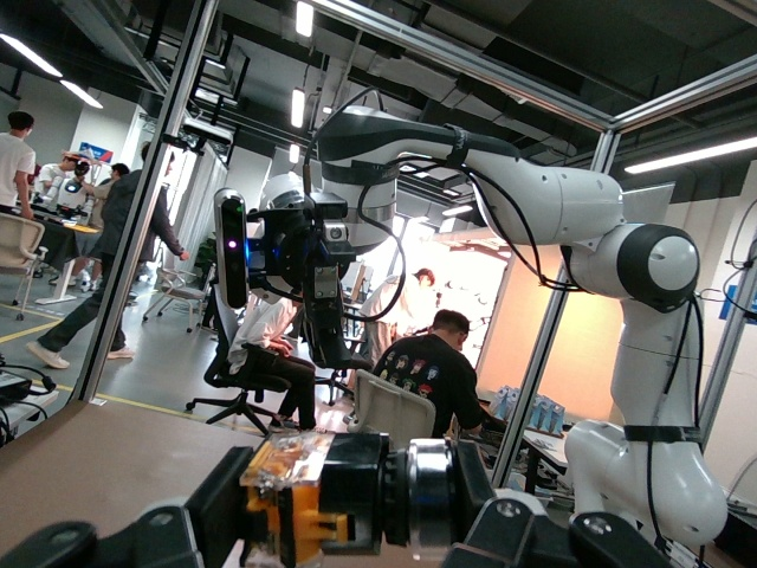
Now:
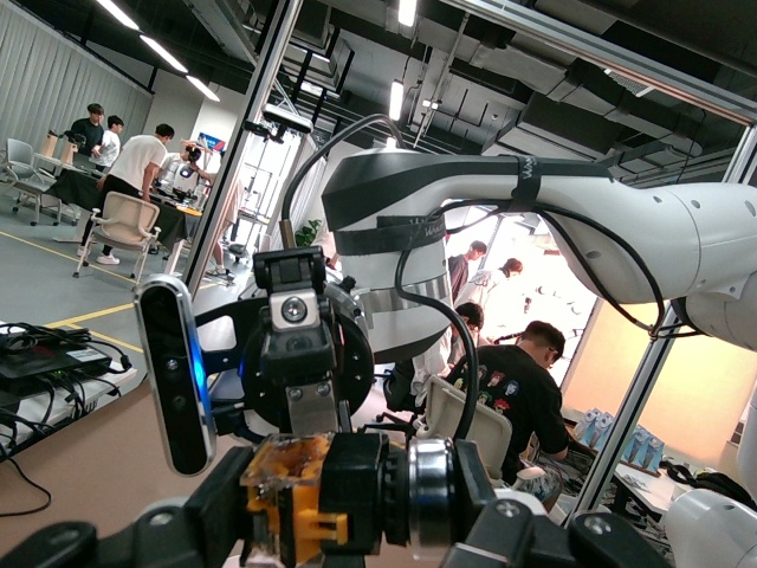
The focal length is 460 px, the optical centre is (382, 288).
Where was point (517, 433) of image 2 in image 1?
[440, 414]
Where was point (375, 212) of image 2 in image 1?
moved
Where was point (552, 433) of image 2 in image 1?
[469, 410]
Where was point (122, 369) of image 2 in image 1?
[45, 390]
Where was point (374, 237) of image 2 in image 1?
moved
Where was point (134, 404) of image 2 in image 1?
[65, 423]
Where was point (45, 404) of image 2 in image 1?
out of view
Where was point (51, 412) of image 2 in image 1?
out of view
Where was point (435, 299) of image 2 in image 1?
moved
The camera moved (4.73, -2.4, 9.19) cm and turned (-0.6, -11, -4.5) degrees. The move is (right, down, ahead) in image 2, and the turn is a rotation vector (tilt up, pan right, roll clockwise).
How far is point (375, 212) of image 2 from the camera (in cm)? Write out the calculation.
Match in image 1: it moved, so can't triangulate
Depth ~ 36.7 cm
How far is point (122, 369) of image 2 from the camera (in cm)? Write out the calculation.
Match in image 1: (45, 390)
Lens distortion: small
With the camera's turn undone = (45, 390) rotated by (0.6, 11, 4.5) degrees = (160, 354)
Disparity in x = 160 - 122 = 38 px
Pixels from centre = 160 - 382 = -222 px
Depth = (focal length * move right - pixels from centre * move ahead) / disparity = (460 * 4.73 - (-222) * 9.19) / 38 = (2175.8 - (-2040.18)) / 38 = 4215.98 / 38 = 110.9 cm
